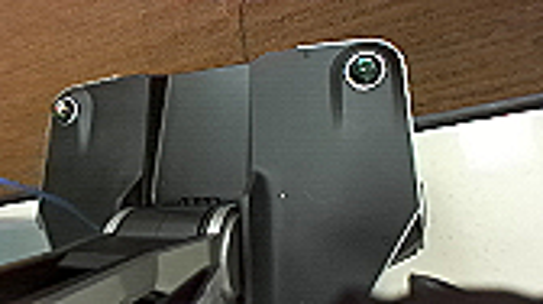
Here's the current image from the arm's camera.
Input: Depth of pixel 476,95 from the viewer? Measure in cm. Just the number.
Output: 59.4
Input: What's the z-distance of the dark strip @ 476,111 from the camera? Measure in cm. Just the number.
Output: 58.9
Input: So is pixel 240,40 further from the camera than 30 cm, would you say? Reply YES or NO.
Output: YES
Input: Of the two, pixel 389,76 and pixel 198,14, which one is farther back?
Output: pixel 198,14
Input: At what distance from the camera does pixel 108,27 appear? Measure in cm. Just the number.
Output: 84.2
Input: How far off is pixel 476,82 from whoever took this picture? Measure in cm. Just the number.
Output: 59.4
